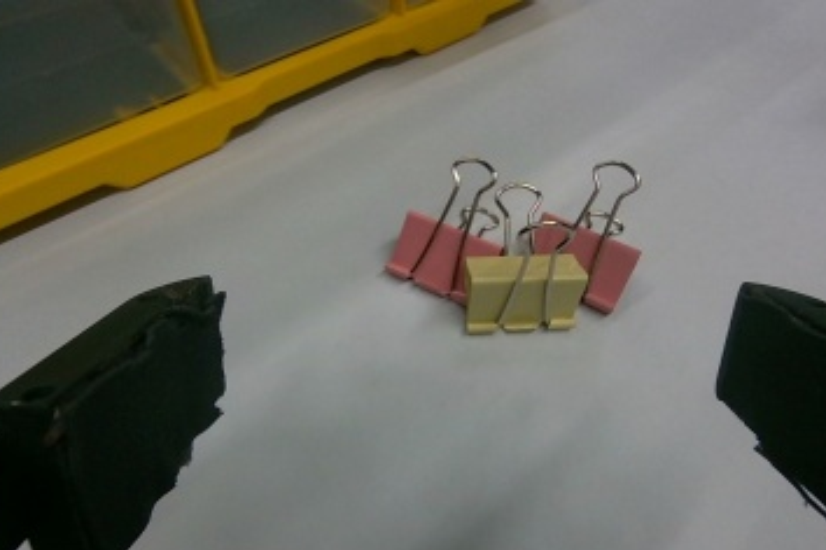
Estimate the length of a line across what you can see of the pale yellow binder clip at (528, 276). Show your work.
True span ~ 4.4 cm
Edge pixels: (465, 279), (586, 274)
Apparent span = sqrt((586 - 465)**2 + (279 - 274)**2) = 121 px
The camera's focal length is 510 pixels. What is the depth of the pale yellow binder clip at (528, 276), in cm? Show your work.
Distance = focal length * true span / apparent span = 510 * 4.4 / 121 = 18.5 cm
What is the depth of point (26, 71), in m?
0.196
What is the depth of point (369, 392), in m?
0.180
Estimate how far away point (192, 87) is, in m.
0.245
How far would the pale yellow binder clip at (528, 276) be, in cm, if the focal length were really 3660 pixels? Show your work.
Distance = focal length * true span / apparent span = 3660 * 4.4 / 121 = 133.1 cm
